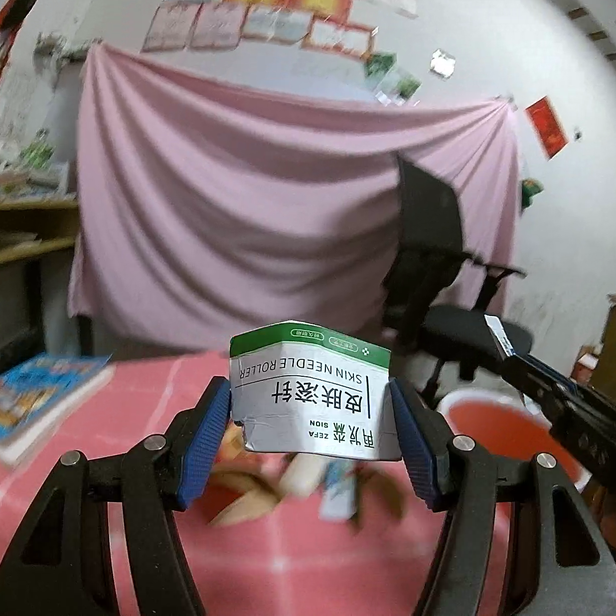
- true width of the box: 0.06 meters.
